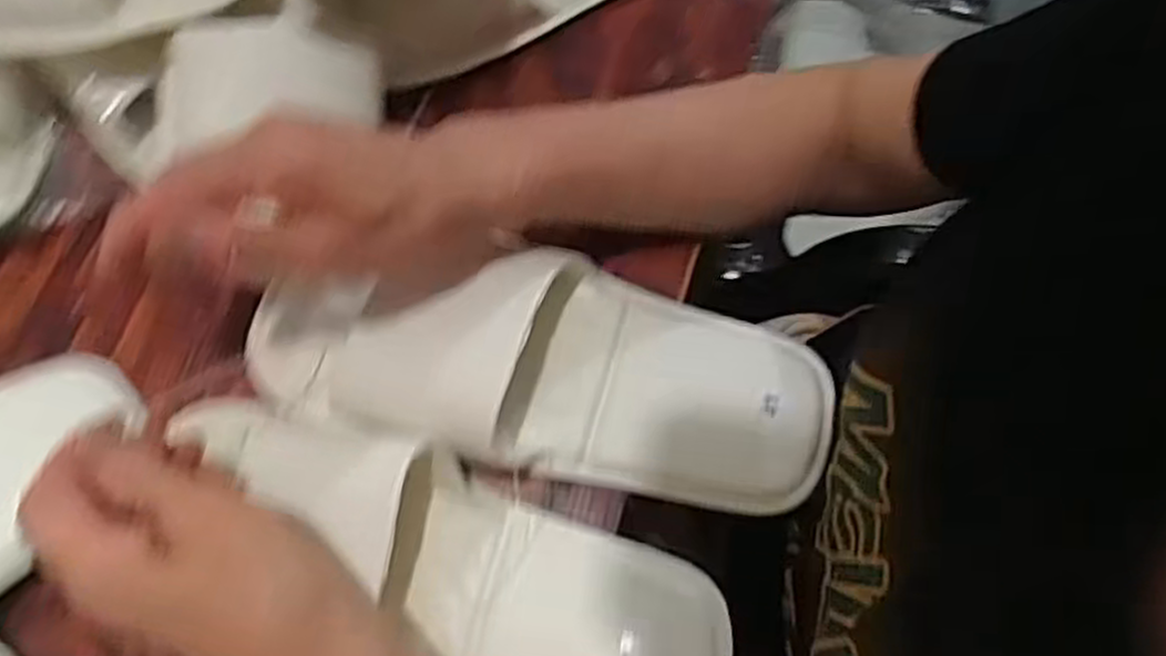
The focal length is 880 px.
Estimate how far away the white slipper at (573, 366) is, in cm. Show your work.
Edge pixels: (265, 292), (833, 433)
True span across the view ~ 26.1 cm
Apparent span = sqrt((833 - 265)**2 + (433 - 292)**2) = 585 px
Depth = focal length * true span / apparent span = 880 * 26.1 / 585 = 39.3 cm
